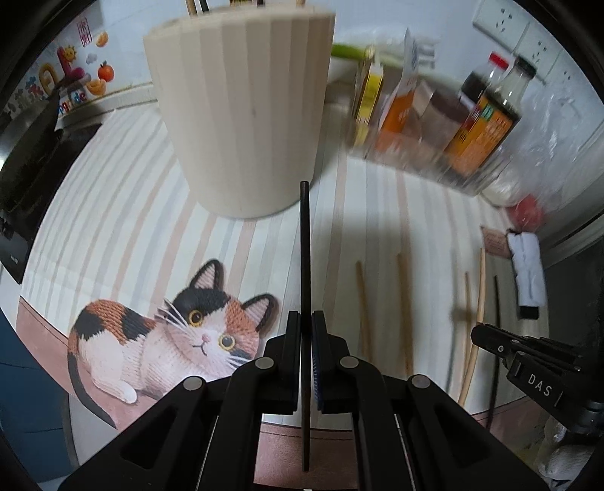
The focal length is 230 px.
the surface at (459, 324) behind the surface at (166, 356) (depth) = 0.037 metres
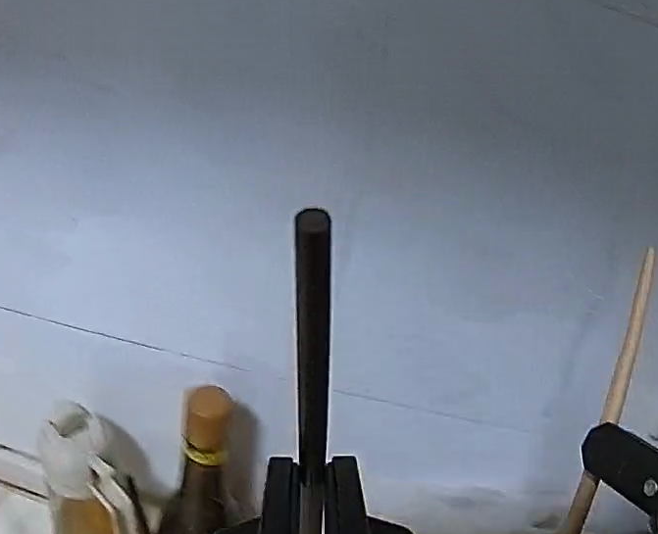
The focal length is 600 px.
the surface at (375, 272) behind the surface at (631, 487) (depth) = 0.211 metres
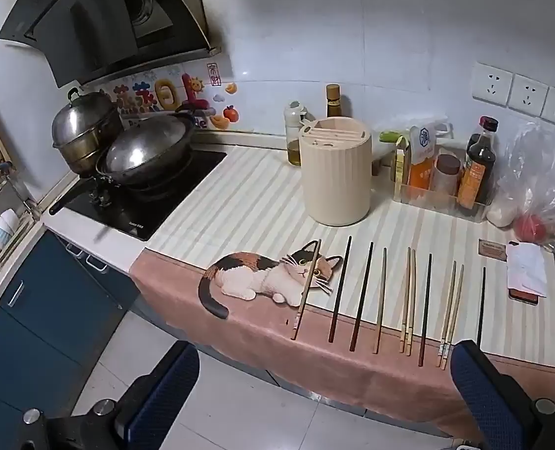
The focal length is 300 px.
the surface at (129, 172) behind the surface at (512, 110) (depth) = 0.242 metres
